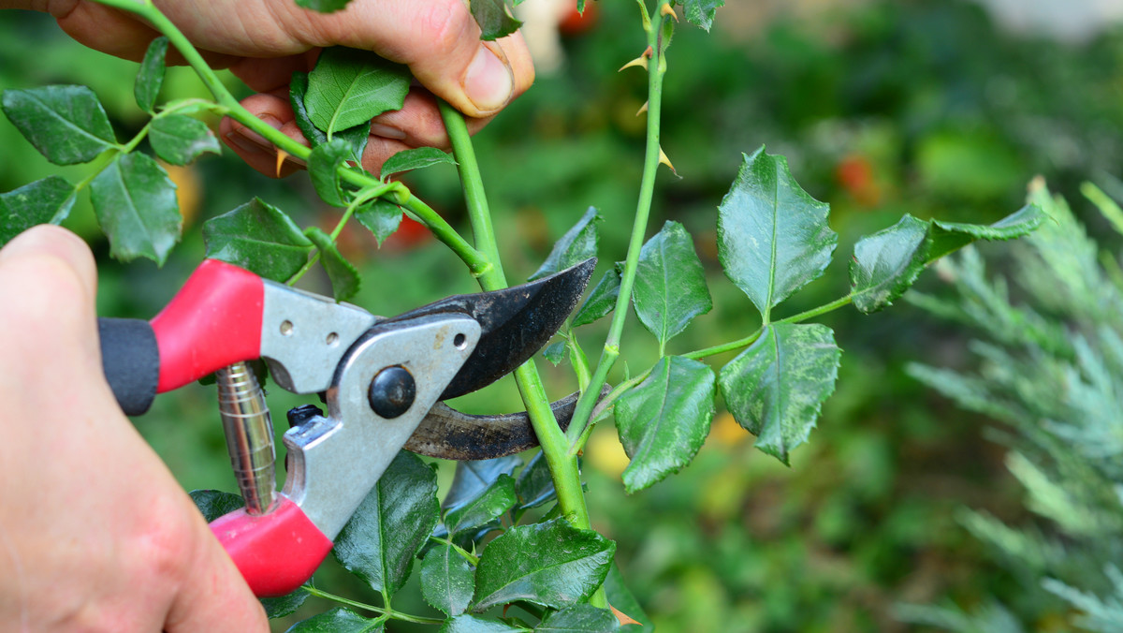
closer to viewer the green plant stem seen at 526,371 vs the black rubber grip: black rubber grip
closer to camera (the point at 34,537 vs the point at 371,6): point at 34,537
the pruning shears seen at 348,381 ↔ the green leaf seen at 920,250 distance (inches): 6.1
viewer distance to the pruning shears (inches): 12.7
